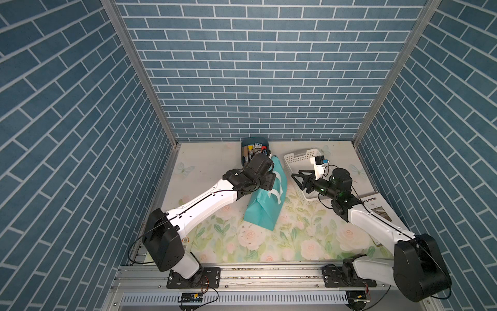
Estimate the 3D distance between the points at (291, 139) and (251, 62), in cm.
55.8
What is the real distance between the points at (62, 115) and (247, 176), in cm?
55.6
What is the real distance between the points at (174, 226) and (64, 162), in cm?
41.9
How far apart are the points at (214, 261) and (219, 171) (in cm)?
45.8
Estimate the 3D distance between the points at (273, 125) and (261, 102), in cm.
18.5
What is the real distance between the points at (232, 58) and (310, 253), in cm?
93.1
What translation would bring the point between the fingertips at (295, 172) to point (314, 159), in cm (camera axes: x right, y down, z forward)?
5.6, -5.8, -8.3
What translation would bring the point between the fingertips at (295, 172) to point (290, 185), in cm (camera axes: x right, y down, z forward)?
1.6, 8.6, 21.1
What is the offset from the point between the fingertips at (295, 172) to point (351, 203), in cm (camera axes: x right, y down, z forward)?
15.1, 8.8, -18.7
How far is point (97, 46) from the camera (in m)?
0.67
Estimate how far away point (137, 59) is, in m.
0.85
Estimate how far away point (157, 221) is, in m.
0.43
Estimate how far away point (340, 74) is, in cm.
93.5
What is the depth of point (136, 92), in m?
0.89
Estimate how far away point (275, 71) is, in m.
0.92
